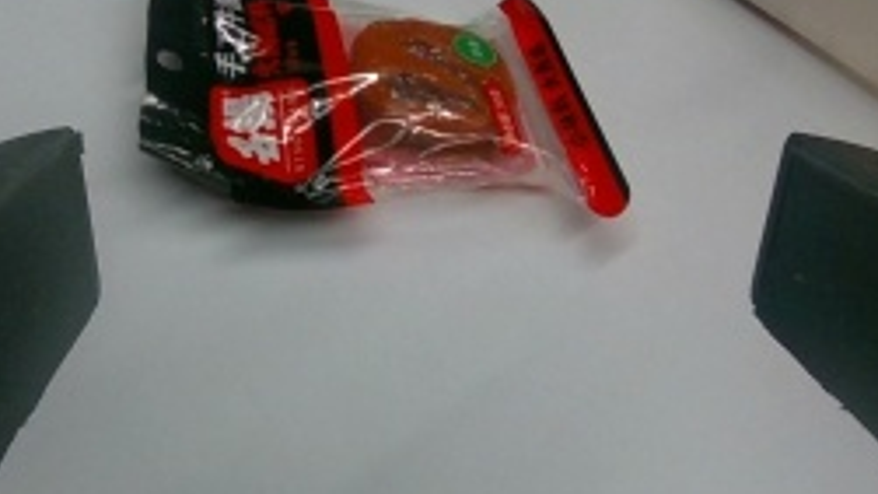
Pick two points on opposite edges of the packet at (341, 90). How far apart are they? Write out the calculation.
True size ≈ 15.3 cm
Endpoints: (148, 56), (602, 137)
Apparent size = √((602 − 148)² + (137 − 56)²) = 461 px
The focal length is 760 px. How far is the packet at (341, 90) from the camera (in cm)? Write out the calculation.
Depth = focal length × true size / apparent size = 760 × 15.3 / 461 = 25.2 cm
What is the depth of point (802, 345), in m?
0.084
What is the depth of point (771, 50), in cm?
36.6
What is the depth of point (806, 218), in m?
0.083
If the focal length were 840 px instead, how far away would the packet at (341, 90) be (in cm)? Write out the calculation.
Depth = focal length × true size / apparent size = 840 × 15.3 / 461 = 27.9 cm
